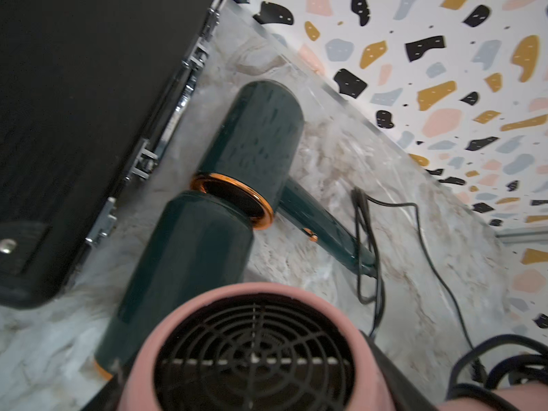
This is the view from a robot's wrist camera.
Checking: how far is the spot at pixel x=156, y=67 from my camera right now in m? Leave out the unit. 0.152
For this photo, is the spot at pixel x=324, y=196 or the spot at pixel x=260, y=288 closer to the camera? spot at pixel x=260, y=288
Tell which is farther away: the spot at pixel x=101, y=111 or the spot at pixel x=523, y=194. spot at pixel x=523, y=194
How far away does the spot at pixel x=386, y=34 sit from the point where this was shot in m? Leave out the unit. 0.319
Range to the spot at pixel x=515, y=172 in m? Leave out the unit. 0.492
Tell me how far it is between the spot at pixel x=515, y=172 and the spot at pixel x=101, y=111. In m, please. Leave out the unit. 0.677
